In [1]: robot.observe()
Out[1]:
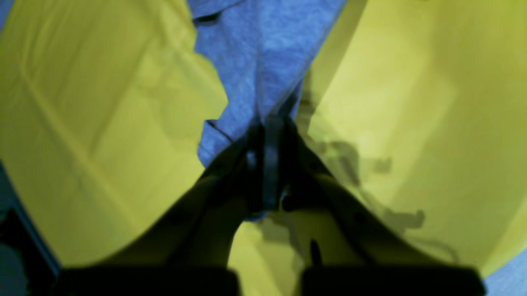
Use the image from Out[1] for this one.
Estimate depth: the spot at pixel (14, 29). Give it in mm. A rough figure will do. 329 millimeters
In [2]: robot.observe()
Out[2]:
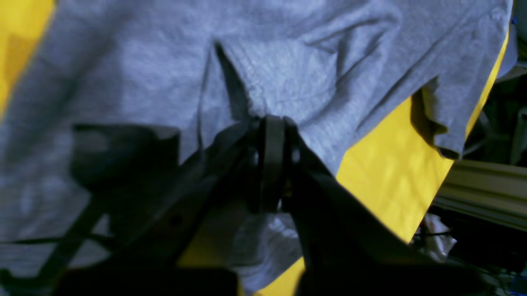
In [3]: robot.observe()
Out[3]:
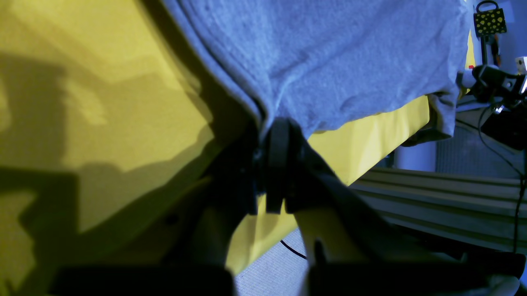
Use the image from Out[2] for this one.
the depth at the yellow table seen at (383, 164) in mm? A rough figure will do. 213 millimeters
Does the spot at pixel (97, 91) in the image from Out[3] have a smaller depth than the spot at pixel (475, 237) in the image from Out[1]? Yes
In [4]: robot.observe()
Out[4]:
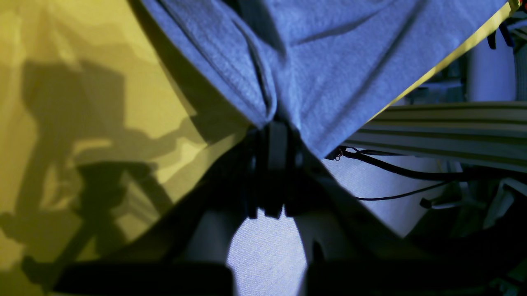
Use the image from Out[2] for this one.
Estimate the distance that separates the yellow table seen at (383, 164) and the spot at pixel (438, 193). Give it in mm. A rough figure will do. 202 millimeters
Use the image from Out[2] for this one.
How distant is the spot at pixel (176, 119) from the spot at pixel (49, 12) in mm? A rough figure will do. 66 millimeters
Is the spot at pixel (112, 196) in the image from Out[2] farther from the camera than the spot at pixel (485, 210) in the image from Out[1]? No
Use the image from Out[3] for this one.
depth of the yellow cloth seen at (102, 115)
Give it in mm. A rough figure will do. 80 millimeters
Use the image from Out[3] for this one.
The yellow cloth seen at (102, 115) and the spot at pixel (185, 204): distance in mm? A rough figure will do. 47 millimeters
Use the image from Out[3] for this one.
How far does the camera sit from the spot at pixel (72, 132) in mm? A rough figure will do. 75 millimeters
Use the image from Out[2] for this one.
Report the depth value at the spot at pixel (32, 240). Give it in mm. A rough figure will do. 99 millimeters
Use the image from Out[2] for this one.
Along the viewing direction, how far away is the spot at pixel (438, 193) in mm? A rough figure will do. 338 millimeters
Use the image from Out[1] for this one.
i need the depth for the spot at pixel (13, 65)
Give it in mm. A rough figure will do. 338 millimeters
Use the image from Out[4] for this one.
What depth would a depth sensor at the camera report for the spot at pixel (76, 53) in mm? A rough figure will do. 120 millimeters
